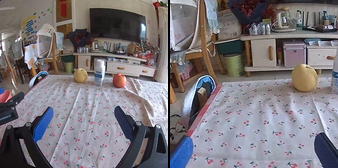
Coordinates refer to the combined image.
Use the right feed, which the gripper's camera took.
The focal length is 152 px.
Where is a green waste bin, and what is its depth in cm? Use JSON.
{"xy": [234, 64], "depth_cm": 161.2}
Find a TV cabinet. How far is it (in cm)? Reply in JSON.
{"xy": [310, 50], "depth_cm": 134.9}
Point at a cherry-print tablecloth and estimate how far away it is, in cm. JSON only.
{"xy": [268, 129], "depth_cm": 32.2}
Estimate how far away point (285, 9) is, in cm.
140.9
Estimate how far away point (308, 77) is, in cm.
40.3
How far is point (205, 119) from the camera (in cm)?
37.7
